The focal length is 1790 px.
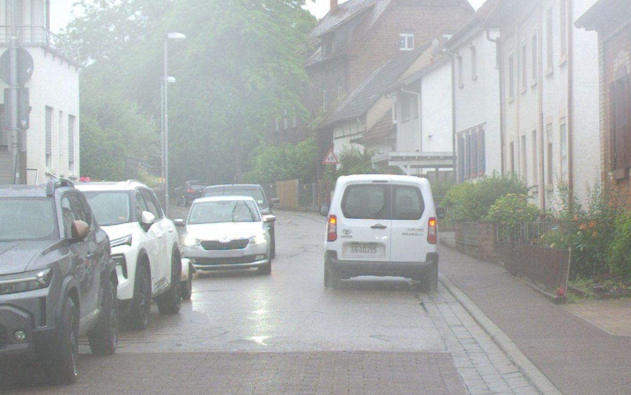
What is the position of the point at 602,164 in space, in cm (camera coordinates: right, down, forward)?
(587, -66, 3631)

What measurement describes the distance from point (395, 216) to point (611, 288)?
3475mm

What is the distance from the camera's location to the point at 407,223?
26.9 metres

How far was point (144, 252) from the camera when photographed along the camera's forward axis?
1943 cm

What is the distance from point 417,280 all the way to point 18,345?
14.3 m

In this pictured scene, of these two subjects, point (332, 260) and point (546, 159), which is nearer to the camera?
point (332, 260)

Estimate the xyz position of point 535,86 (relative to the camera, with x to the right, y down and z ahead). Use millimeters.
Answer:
(6018, -3018, 48735)

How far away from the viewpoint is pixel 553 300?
2456 cm

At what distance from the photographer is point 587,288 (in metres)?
26.2

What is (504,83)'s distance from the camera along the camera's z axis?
5963cm

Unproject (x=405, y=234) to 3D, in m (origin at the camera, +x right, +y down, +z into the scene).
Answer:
(1.35, 0.55, 26.86)

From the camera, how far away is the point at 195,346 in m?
18.1

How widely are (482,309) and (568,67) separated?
1933 cm

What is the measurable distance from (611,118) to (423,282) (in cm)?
1012

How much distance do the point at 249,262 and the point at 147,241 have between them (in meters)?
12.4

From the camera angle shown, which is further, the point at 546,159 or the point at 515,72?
the point at 515,72

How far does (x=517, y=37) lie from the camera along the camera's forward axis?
5291 cm

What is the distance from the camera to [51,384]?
15.1 metres

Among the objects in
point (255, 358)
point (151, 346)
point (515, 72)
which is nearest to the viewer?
point (255, 358)

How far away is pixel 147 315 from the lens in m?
19.4

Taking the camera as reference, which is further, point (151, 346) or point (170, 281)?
point (170, 281)

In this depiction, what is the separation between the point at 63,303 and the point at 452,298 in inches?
524

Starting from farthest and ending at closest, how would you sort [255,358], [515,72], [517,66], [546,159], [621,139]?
[515,72] → [517,66] → [546,159] → [621,139] → [255,358]
